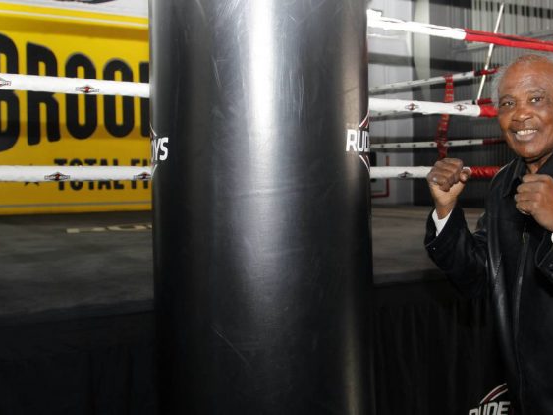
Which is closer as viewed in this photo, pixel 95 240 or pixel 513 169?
pixel 513 169

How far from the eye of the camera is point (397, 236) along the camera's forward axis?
9.06 ft

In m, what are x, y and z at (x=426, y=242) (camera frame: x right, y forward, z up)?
(0.33, 1.36, -0.08)

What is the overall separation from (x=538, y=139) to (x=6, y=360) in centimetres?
109

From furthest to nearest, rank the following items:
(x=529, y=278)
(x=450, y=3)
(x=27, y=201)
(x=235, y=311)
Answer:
1. (x=450, y=3)
2. (x=27, y=201)
3. (x=529, y=278)
4. (x=235, y=311)

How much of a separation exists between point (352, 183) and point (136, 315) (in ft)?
1.98

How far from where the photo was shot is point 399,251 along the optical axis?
2229 millimetres

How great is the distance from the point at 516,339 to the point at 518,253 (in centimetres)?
17

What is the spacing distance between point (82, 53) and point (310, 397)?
4407mm

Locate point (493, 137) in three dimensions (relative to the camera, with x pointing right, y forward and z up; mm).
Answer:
(2110, 5975, 683)

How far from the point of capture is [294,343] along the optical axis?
3.04ft

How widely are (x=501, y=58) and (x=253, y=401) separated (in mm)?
5842

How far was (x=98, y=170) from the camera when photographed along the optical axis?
2.53 metres

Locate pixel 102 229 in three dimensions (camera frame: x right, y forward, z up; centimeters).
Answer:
(-87, 316, -11)

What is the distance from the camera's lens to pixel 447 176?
1238 mm

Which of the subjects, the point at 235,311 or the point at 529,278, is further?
the point at 529,278

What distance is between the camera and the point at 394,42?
6551 millimetres

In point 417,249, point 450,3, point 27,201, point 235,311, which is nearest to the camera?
point 235,311

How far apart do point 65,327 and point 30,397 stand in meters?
0.14

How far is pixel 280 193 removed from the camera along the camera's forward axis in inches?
36.2

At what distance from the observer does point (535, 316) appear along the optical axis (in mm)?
1190

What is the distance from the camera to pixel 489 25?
613 cm

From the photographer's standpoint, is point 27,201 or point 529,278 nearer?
point 529,278
